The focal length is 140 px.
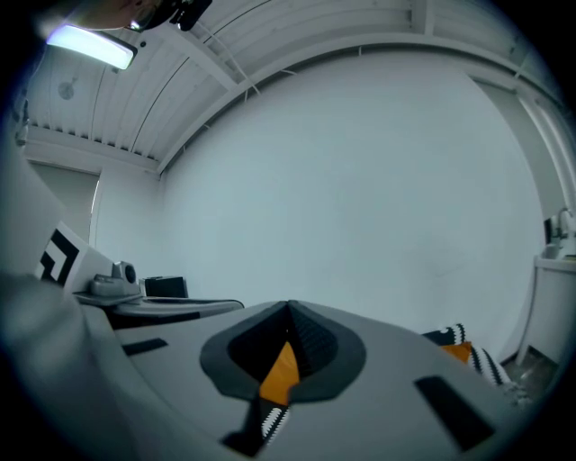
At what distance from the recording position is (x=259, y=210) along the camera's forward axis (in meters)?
0.811

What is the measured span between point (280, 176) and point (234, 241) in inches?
20.30

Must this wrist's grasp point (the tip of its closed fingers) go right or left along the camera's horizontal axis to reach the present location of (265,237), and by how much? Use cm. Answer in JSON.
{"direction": "left", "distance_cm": 13.2}

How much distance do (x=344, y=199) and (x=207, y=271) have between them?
1.107m

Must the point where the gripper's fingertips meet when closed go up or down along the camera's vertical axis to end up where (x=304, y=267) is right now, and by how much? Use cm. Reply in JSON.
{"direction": "down", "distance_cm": 12.1}

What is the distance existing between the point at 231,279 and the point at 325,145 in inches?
40.33

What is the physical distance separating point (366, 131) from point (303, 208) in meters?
0.550

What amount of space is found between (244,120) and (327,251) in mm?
1260

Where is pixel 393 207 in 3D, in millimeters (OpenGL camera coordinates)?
(466, 117, -521)

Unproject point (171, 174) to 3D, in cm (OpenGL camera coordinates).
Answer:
(-167.1, 83.9, -147.2)

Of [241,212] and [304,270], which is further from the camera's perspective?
[241,212]

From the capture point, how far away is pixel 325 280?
2.058 feet

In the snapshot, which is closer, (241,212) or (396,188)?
(396,188)

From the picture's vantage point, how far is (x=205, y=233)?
1.020m

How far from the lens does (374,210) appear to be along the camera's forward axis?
21.91 inches

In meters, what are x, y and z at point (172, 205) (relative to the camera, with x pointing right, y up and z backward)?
(-1.434, 0.341, -1.342)

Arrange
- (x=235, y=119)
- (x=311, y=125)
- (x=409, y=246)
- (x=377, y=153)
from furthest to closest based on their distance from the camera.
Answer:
(x=235, y=119) → (x=311, y=125) → (x=377, y=153) → (x=409, y=246)

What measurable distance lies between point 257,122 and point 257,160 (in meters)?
0.380

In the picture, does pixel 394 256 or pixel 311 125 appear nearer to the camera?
pixel 394 256

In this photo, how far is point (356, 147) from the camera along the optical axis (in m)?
0.595

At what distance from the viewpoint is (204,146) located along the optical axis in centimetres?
117.3

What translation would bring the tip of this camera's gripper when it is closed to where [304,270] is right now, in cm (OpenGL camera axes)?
(8.2, -13.5, -56.8)

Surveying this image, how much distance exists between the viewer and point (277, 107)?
81.7 centimetres

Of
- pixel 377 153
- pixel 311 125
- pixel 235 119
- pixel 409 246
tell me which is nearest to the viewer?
pixel 409 246

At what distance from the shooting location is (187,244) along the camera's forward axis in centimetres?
112.5

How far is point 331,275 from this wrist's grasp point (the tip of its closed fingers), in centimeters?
56.9

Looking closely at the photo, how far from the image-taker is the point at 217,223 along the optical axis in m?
0.965
